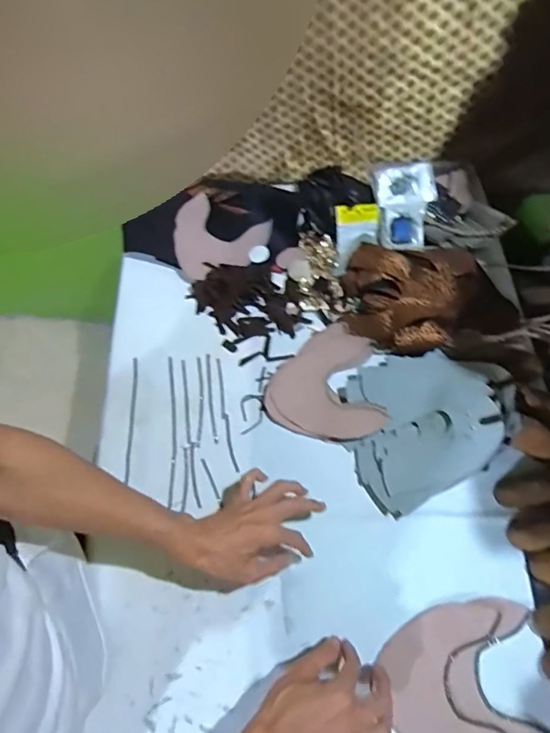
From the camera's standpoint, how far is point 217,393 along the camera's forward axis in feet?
2.460

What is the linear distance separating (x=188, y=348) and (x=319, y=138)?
1.650 ft

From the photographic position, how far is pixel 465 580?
25.27 inches

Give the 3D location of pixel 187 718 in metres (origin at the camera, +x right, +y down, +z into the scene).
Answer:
(-0.102, 0.406, 0.591)

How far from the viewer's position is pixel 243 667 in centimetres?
61.0

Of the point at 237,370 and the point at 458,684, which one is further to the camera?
the point at 237,370

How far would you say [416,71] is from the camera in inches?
30.18

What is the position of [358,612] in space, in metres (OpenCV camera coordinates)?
(0.105, 0.305, 0.627)

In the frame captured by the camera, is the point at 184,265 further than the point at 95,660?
Yes

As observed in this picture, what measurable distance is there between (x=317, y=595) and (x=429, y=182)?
2.282 ft

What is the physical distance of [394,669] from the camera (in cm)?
60.4

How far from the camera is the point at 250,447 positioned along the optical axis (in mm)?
713

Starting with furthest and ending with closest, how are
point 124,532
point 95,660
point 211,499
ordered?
point 211,499, point 95,660, point 124,532

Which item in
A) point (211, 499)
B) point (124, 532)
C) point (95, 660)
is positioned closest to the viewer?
point (124, 532)

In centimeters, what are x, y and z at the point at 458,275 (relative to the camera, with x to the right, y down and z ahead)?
(29.4, -14.9, 74.8)

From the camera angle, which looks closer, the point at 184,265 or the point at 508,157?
the point at 184,265

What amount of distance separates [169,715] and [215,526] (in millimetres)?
240

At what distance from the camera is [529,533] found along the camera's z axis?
2.109 ft

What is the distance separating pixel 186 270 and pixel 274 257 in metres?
0.157

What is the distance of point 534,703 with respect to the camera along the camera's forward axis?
591 millimetres

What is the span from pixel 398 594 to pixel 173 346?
18.93 inches

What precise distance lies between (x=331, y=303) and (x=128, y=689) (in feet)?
1.950

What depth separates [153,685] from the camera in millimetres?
603
